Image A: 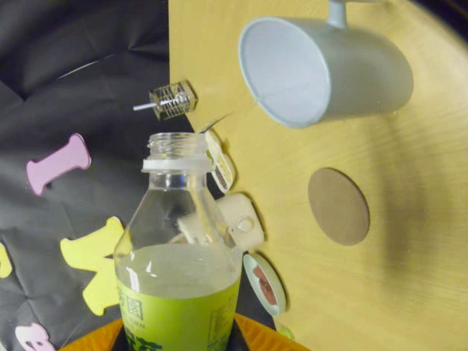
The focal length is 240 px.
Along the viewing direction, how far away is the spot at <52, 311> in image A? 60.8 centimetres
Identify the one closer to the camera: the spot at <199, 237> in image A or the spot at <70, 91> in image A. The spot at <199, 237> in image A
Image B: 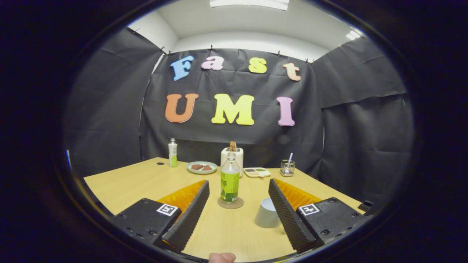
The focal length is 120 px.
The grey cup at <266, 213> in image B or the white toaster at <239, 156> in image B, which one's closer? The grey cup
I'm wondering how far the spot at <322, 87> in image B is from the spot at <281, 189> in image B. 129.2 centimetres
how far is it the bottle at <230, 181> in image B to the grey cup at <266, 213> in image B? 17.0 centimetres
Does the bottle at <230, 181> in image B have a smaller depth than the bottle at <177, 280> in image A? No
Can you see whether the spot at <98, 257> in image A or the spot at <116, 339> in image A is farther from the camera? The spot at <98, 257> in image A
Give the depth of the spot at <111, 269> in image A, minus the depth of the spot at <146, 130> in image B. -15.3 centimetres
